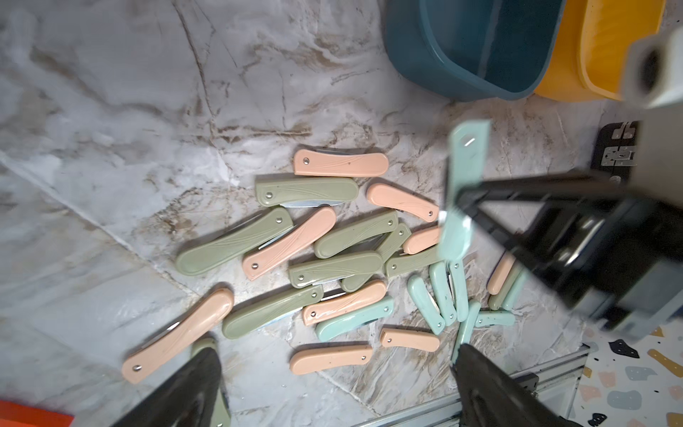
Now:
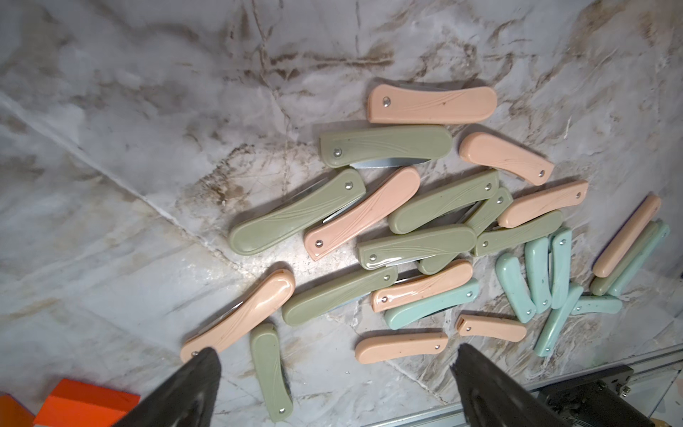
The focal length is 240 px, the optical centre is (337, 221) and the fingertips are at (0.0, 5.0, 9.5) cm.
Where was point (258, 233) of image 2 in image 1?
[202, 257]
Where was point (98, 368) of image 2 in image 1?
[33, 387]
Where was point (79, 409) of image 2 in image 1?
out of view
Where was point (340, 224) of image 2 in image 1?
[273, 250]
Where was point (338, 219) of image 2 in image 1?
[271, 246]
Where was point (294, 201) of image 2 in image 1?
[234, 232]
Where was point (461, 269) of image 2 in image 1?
[376, 287]
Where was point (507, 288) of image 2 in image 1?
[418, 304]
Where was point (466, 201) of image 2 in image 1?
[374, 233]
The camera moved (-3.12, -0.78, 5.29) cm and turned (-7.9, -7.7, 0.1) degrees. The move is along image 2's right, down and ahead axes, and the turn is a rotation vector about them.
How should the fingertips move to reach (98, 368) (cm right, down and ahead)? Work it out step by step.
Same point in image 1: (33, 387)
Lens distortion: small
Without the rotation = (33, 387) rotated by (7.9, 7.7, -0.1) degrees = (122, 325)
Disparity in y = 325 − 368 = -43 px
Pixels from centre = 325 − 221 = 104 px
Depth = (focal length × move down − pixels from centre × move ahead) ÷ disparity = (240 × (-0.78) − 104 × 5.29) ÷ (-43) = (-187.2 − 550.16) ÷ (-43) = -737.36 ÷ (-43) = 17.1 cm
Right of the camera ≈ -17.1 cm
Down from the camera ≈ 9.8 cm
Offset = (right, down, depth) − fingertips = (-17.1, 9.8, 17.1) − (0.0, 5.0, 9.5) = (-17.1, 4.8, 7.6) cm
Would closing now pinch that exact spot? no
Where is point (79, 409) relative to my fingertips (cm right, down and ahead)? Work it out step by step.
Same point in image 1: out of view, so can't triangulate
Depth by eye ≈ 16.0 cm
Right of the camera ≈ -17.3 cm
Down from the camera ≈ 11.8 cm
Offset = (right, down, depth) − fingertips = (-17.3, 11.8, 16.0) − (0.0, 5.0, 9.5) = (-17.3, 6.8, 6.5) cm
Would closing now pinch that exact spot? no
